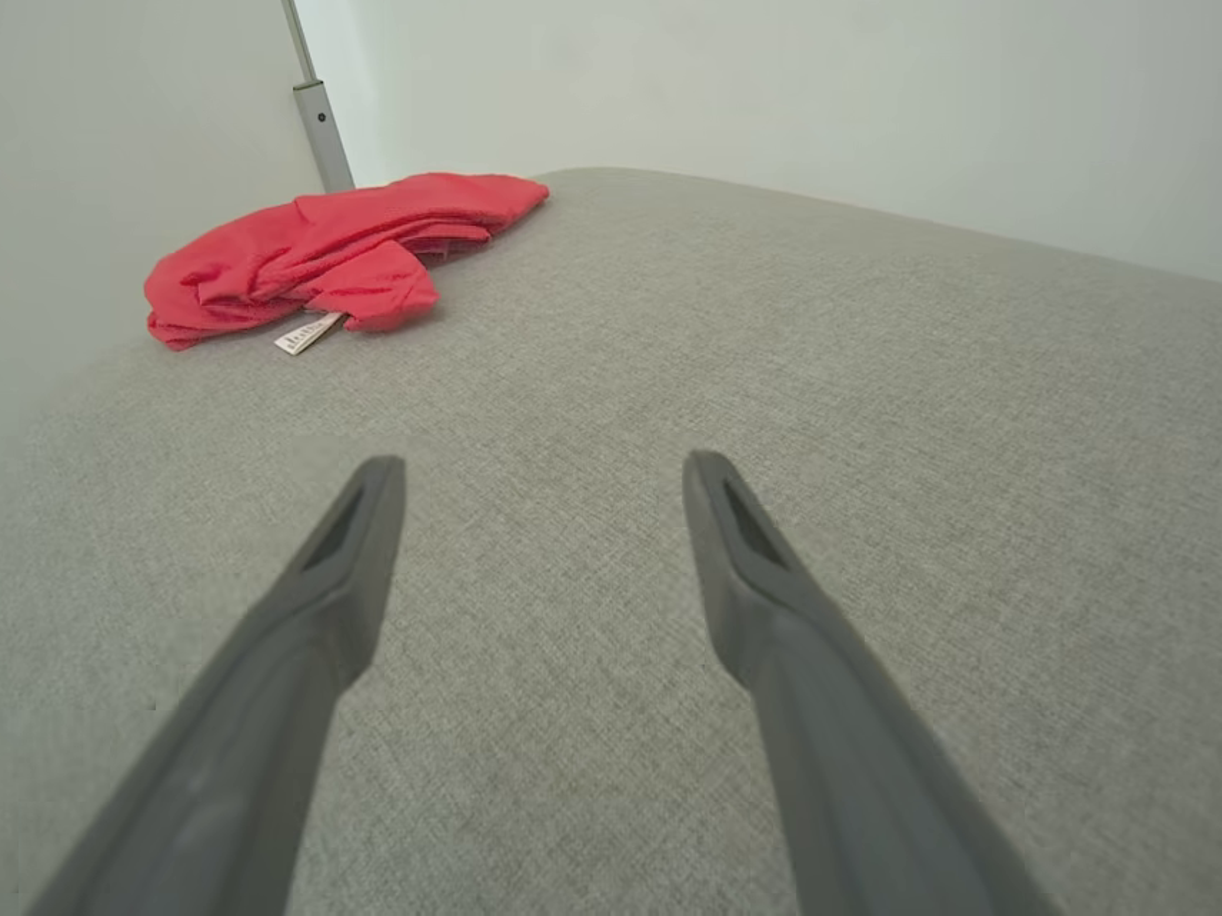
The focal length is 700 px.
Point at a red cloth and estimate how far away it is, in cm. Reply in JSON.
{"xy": [316, 253], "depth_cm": 36.1}
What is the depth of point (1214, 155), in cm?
37.6
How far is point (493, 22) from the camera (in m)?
0.746
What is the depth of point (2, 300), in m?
0.805
